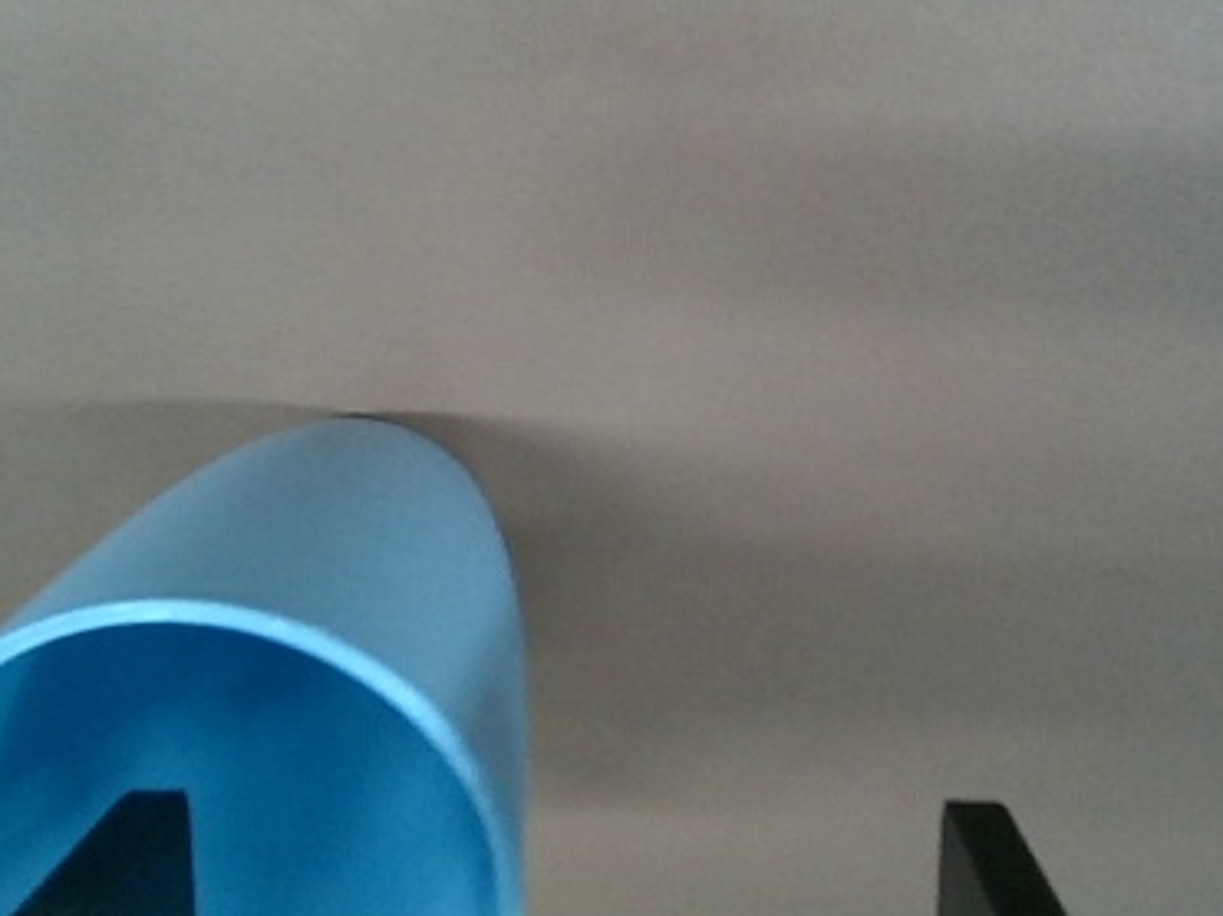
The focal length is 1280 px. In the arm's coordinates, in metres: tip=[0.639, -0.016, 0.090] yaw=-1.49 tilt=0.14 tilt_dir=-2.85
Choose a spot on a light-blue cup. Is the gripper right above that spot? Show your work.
Light-blue cup: pixel (341, 812)
Going straight down, the gripper lands at: (587, 547)
Error right in the image ≈ -0.044 m
Error up in the image ≈ -0.032 m
Image right, in the arm's axes = (cos(yaw), sin(yaw)) = (cos(-1.49), sin(-1.49)) = (0.081, -0.997)
Image up, in the arm's axes = (-sin(yaw), cos(yaw)) = (0.997, 0.081)
Move = error right · image right + error up · image up = -0.044 · (0.081, -0.997) + (-0.032) · (0.997, 0.081) = (-0.035, 0.041) m
New position = tip + move = (0.639, -0.016) + (-0.035, 0.041) = (0.604, 0.025) m
Distance to move = √((-0.035)² + 0.041²) = 0.054 m
Lined up (within 0.02 m)? 0.054 ≥ 0.02, so no
